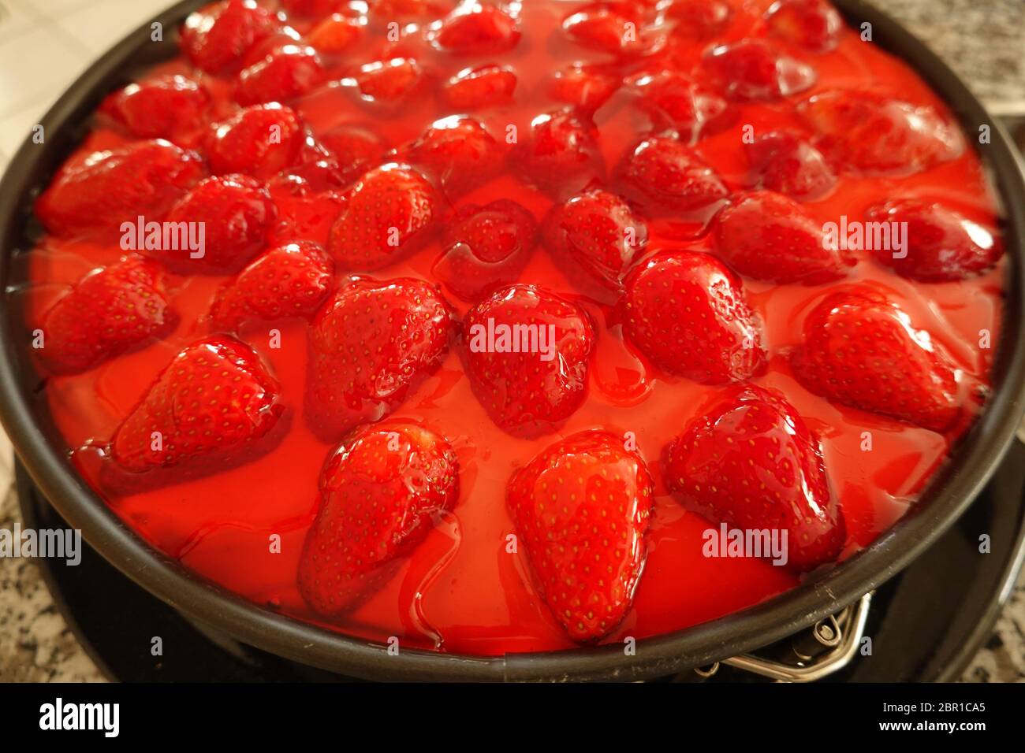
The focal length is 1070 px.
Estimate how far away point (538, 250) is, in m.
0.27
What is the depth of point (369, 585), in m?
0.23
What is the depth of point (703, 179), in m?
0.28
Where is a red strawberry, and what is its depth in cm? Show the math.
Position in the image: (584, 530)
Edge pixels: (580, 432), (590, 640)
Size in the image = sqrt((590 - 580)^2 + (640 - 432)^2) = 208 px
Real size ≈ 4.3 cm
Distance = focal length * real size / size in the image = 1070 * 4.3 / 208 = 22.1 cm
